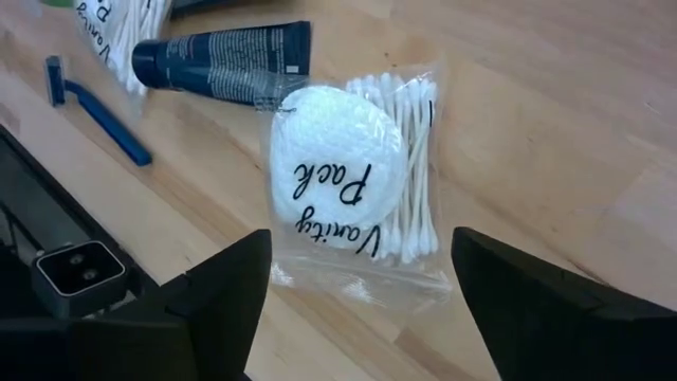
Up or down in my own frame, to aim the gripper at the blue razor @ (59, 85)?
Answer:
Up.
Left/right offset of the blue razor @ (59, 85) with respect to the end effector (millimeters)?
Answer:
225mm left.
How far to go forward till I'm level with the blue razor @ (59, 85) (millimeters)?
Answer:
178mm.
